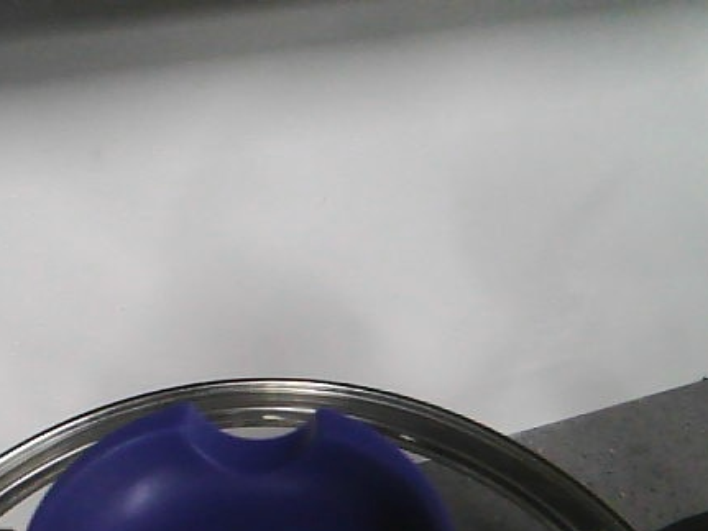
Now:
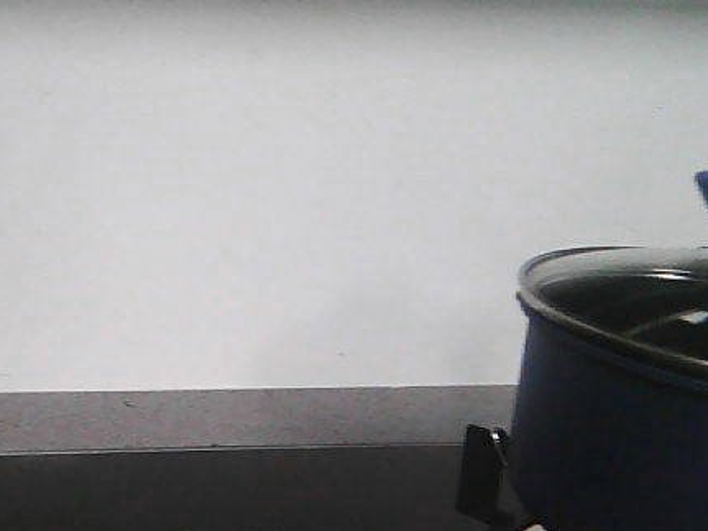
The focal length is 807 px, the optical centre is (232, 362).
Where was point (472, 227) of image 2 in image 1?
[408, 304]
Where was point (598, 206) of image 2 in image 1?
[551, 250]
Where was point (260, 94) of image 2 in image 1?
[119, 207]
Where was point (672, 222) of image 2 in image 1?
[630, 249]
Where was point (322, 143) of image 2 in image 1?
[214, 250]
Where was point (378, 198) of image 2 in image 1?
[293, 297]
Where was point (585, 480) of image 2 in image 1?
out of view
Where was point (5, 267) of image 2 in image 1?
out of view
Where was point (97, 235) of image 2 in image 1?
out of view
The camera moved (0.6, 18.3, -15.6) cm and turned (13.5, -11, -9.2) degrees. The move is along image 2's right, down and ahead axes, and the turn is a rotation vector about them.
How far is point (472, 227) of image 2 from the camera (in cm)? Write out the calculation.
Match in image 1: (408, 304)
Lens distortion: small
Without the rotation = (408, 304) rotated by (-13.5, 11, 9.2) degrees = (576, 542)
Parallax in y = 542 - 227 = 315 px
Pixels from centre = 542 - 362 = 180 px
Depth = (focal length * move down - pixels from centre * move ahead) / parallax = (807 * 18.3 - 180 * (-15.6)) / 315 = (14768.1 - (-2808)) / 315 = 17576.1 / 315 = 55.8 cm
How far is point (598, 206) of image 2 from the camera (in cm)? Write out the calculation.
Match in image 1: (551, 250)
Lens distortion: small
Without the rotation = (551, 250) rotated by (-13.5, 11, 9.2) degrees = (748, 511)
Parallax in y = 511 - 206 = 305 px
Pixels from centre = 511 - 362 = 149 px
Depth = (focal length * move down - pixels from centre * move ahead) / parallax = (807 * 18.3 - 149 * (-15.6)) / 305 = (14768.1 - (-2324.4)) / 305 = 17092.5 / 305 = 56.0 cm
